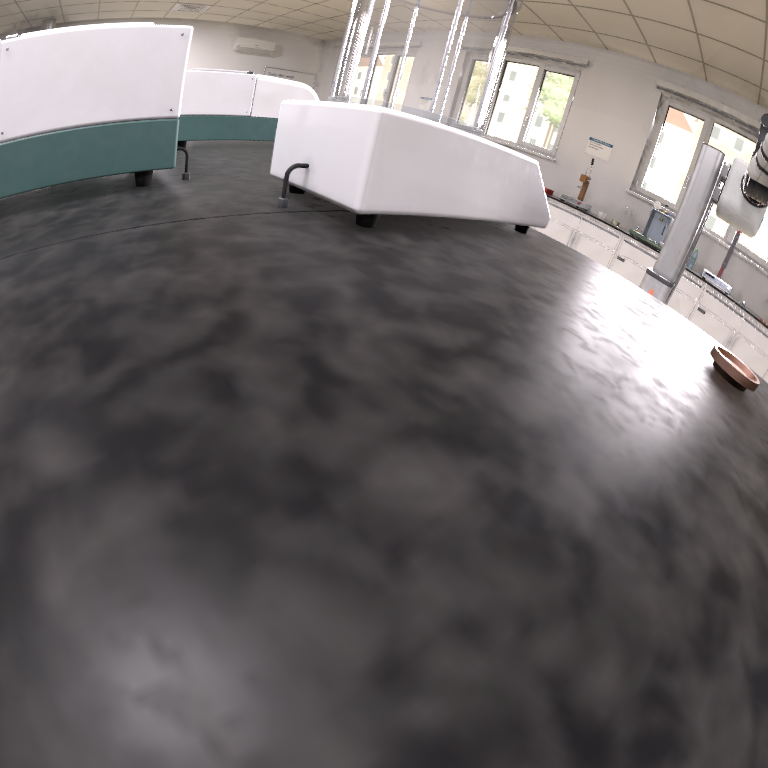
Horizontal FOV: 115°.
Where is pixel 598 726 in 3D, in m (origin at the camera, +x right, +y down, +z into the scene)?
(0.089, 0.142, 0.094)

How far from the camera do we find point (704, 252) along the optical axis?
276.5 cm

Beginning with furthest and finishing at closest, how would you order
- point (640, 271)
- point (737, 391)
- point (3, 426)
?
1. point (640, 271)
2. point (737, 391)
3. point (3, 426)

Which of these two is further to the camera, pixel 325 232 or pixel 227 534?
pixel 325 232

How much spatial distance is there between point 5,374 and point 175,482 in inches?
6.43

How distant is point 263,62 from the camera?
5.339m

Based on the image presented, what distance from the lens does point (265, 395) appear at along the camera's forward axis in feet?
0.697

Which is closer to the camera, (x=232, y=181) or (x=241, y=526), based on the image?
(x=241, y=526)

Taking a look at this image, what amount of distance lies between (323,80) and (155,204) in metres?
8.304

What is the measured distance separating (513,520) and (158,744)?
0.185m

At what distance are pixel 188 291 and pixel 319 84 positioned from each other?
870.4 cm

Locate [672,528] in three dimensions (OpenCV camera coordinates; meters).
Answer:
(0.192, 0.096, 0.190)

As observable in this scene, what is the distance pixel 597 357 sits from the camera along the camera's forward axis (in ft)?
1.189

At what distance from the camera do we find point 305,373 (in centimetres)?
23.6

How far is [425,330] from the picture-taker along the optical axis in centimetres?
31.5

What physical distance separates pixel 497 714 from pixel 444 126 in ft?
2.049

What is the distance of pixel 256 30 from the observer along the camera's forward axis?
4.758m

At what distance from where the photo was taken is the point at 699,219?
798 millimetres

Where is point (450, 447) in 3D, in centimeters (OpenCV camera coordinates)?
(3.8, 3.6, 21.2)

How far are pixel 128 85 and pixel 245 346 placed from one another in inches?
24.34

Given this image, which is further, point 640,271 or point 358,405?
point 640,271

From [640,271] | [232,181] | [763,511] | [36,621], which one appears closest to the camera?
[36,621]

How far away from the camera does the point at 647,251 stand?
2721 millimetres
